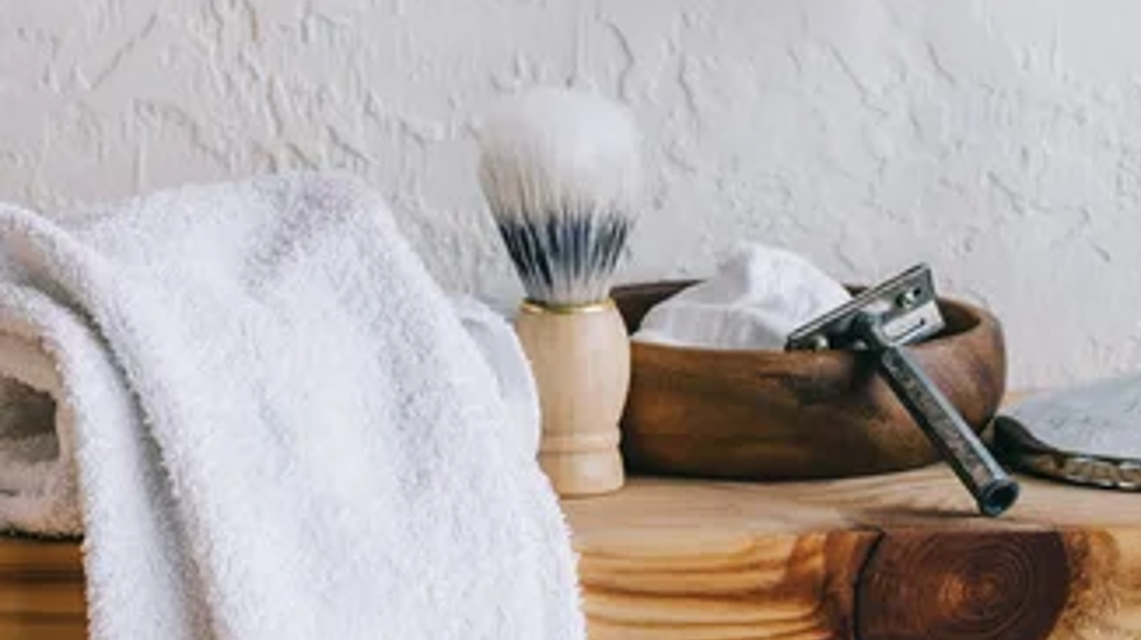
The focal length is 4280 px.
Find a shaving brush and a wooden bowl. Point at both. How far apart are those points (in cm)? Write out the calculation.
Shaving brush: at (568, 267), depth ≈ 110.5 cm
Wooden bowl: at (792, 403), depth ≈ 112.4 cm
Offset in the image plane ≈ 6.9 cm
Depth offset = 112.4 − 110.5 = 1.9 cm
Distance = √(offset in the image plane² + depth offset²) = √(6.9² + 1.9²) = 7.2 cm
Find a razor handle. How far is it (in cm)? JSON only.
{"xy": [939, 421], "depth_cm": 110.1}
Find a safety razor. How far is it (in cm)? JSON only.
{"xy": [908, 379], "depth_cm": 110.9}
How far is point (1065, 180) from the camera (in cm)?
126.2
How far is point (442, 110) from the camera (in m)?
1.241
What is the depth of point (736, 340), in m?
1.161
